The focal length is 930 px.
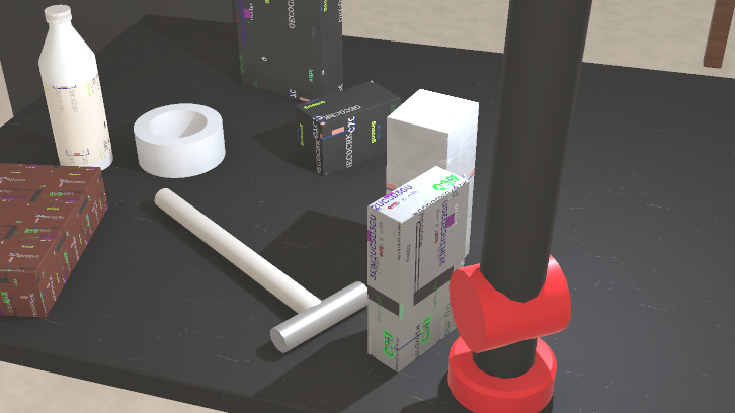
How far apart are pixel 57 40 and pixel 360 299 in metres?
0.495

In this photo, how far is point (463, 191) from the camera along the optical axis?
2.787 feet

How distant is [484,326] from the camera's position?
2.553 ft

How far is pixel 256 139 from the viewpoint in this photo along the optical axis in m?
1.272

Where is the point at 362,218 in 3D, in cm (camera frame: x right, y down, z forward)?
(-0.5, 1.4, 111.0)

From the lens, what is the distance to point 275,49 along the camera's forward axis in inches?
52.91

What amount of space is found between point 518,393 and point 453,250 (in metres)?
0.145

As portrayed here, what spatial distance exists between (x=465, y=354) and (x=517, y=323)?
90 mm

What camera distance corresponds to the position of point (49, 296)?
96.3 centimetres

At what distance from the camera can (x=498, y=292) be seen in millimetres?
782

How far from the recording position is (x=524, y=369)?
0.835 m

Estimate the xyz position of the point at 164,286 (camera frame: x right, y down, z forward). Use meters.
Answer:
(-0.219, 0.087, 1.000)

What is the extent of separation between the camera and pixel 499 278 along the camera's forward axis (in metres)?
0.774

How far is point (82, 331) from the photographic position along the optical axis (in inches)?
37.01

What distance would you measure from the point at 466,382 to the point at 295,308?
0.206 m

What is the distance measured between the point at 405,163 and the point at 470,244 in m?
0.172

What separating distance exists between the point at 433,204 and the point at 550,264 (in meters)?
0.113

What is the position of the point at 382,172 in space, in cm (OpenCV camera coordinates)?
(1.9, -4.4, 119.7)
